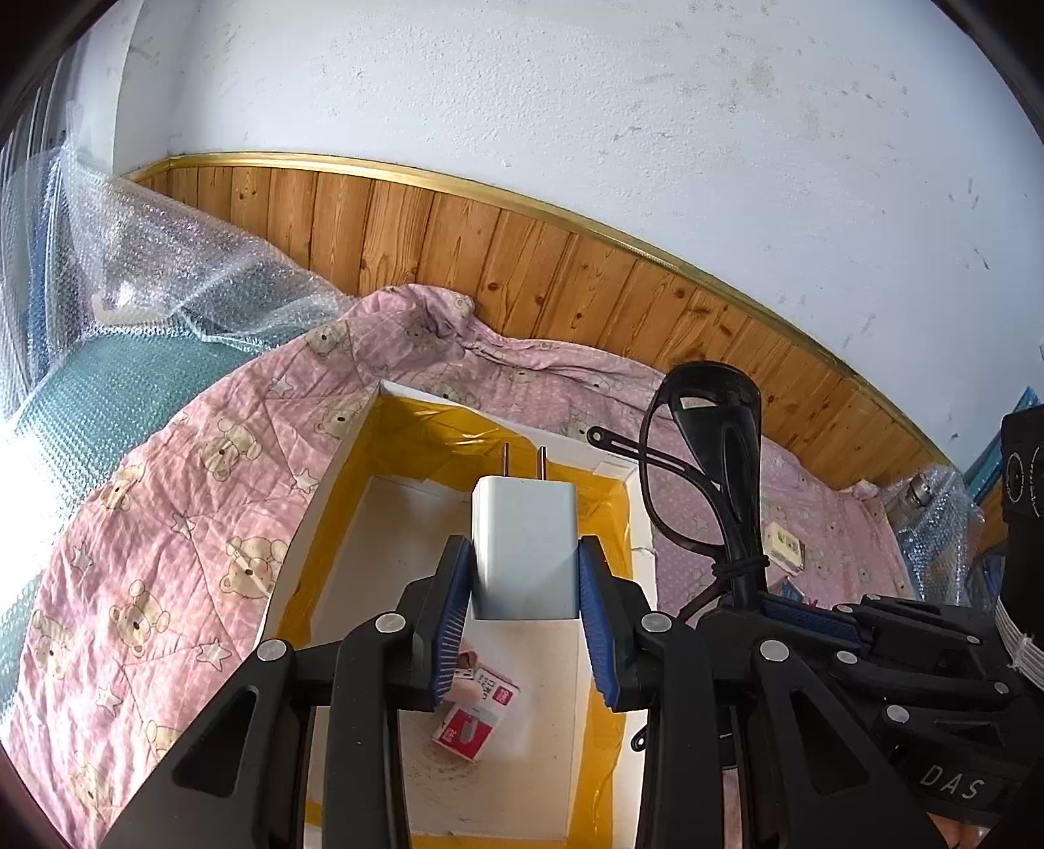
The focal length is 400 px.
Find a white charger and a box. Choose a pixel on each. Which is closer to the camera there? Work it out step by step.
White charger: at (523, 520), depth ≈ 11.3 cm
Box: at (556, 773), depth ≈ 23.3 cm
Compare the depths: 11.3 < 23.3
Closer to the camera: white charger
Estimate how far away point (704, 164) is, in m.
0.366
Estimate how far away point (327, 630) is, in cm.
25.4
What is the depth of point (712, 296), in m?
0.479
